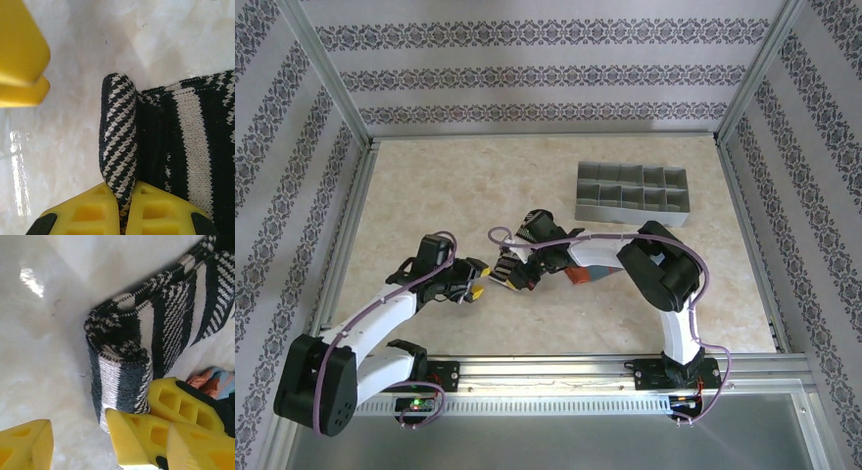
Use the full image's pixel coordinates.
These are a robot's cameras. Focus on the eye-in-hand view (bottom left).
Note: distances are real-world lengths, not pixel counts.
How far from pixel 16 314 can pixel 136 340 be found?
67 mm

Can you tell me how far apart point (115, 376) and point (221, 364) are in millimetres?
257

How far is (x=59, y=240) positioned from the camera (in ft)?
0.304

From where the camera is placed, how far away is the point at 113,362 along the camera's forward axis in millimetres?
114

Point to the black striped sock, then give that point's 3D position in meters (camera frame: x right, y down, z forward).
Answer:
(193, 301), at (0.046, -0.031, 0.160)

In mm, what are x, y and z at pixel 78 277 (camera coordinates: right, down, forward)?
(-16, -32, 109)

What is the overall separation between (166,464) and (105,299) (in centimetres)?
8.9

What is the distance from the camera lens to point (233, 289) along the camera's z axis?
16.8 centimetres

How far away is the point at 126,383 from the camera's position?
0.123 metres

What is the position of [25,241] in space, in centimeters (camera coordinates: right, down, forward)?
(-3.1, -3.7, 8.5)

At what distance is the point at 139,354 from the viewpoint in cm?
11.5

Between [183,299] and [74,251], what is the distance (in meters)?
0.076

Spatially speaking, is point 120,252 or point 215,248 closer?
point 120,252

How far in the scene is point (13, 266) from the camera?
88 millimetres

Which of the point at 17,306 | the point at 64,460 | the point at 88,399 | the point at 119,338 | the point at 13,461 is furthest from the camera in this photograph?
the point at 64,460

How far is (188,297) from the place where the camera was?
0.155 meters

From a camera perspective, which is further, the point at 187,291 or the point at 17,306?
the point at 187,291

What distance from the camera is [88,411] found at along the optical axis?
0.189 metres
